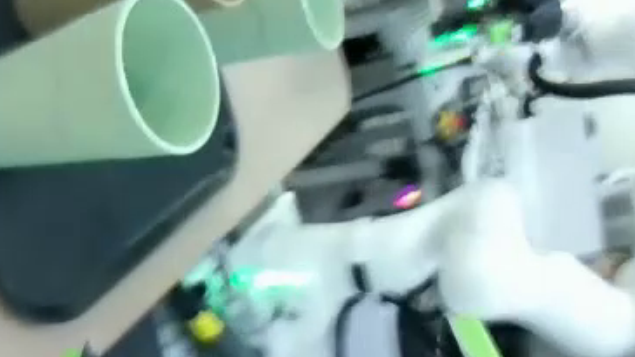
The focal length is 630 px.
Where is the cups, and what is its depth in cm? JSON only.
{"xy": [93, 89], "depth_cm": 29.3}
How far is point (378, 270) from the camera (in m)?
0.842
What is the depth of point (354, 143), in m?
2.756
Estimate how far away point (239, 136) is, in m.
0.693
